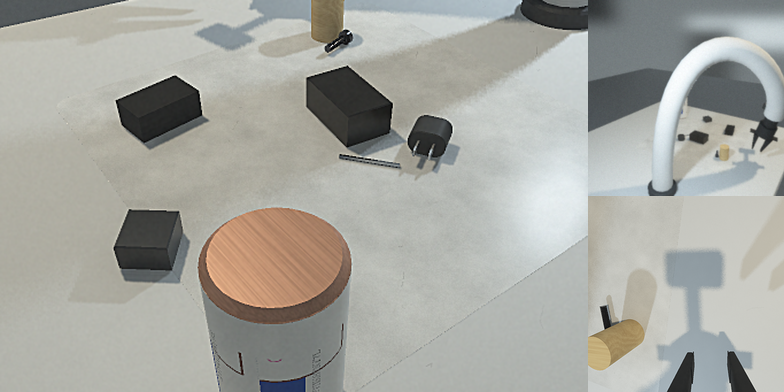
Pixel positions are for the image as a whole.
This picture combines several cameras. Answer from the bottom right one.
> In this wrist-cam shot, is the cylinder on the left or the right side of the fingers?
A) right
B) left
B) left
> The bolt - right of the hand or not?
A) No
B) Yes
A) No
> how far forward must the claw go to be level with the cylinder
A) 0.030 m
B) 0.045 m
A) 0.030 m
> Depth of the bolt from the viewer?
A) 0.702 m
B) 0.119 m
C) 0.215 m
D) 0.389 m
C) 0.215 m
